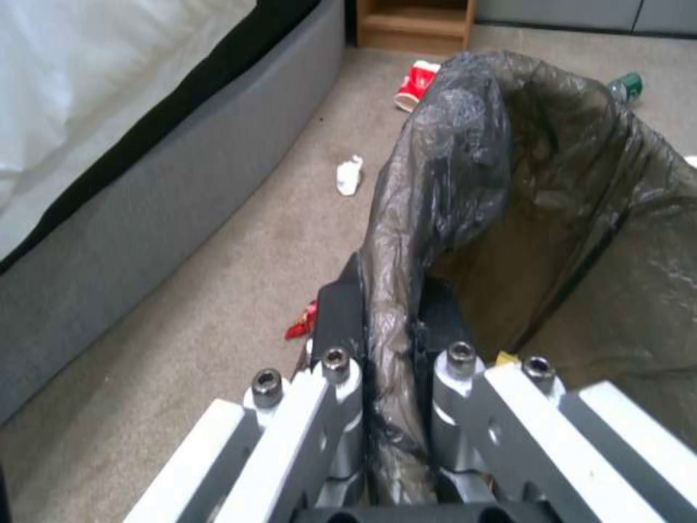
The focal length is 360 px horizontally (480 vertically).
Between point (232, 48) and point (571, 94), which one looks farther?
point (232, 48)

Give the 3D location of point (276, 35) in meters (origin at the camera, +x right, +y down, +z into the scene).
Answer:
(-0.162, -0.397, 0.823)

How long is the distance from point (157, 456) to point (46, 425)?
0.566 ft

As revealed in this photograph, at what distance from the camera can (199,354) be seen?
0.538 m

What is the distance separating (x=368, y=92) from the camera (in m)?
1.034

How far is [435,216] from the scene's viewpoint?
125 mm

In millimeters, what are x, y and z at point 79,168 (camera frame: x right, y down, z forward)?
(-320, -85, 422)

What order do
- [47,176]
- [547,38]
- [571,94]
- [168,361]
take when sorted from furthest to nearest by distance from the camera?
[547,38], [168,361], [47,176], [571,94]

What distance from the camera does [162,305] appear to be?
59.2 cm

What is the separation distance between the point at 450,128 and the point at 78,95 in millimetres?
442

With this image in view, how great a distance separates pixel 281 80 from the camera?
2.658ft

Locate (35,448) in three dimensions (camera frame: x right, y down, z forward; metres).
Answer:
(-0.409, 0.184, 0.462)

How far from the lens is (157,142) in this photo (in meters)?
0.573

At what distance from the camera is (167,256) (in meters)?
0.650

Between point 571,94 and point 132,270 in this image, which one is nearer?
point 571,94

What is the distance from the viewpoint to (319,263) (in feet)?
2.093

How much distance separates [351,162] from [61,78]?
0.544 meters

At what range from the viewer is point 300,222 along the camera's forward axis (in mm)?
705

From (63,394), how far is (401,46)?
1.229m

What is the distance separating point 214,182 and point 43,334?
0.327 m

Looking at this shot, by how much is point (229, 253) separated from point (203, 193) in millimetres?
107

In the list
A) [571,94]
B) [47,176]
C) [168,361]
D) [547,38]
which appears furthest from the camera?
[547,38]
